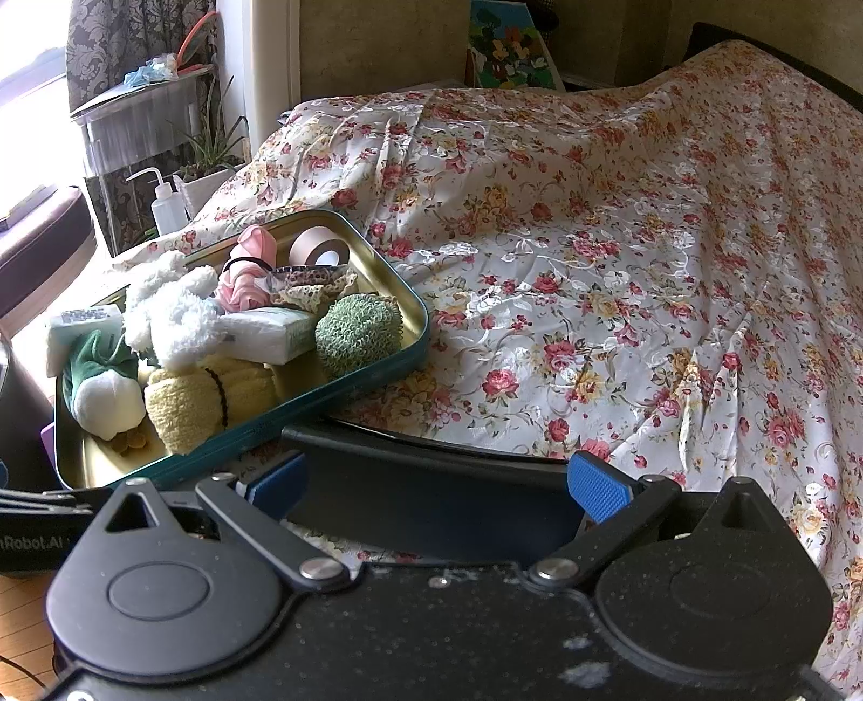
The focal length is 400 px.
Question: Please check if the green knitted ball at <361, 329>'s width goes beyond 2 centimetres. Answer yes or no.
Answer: Yes.

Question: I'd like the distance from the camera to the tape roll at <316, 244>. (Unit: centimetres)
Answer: 30.4 centimetres.

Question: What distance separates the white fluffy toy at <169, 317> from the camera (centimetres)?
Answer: 20.1 centimetres.

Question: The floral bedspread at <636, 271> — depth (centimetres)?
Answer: 35.5 centimetres.

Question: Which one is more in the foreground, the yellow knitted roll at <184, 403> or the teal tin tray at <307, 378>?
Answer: The yellow knitted roll.

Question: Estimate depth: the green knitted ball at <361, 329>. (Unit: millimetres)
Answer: 250 millimetres.

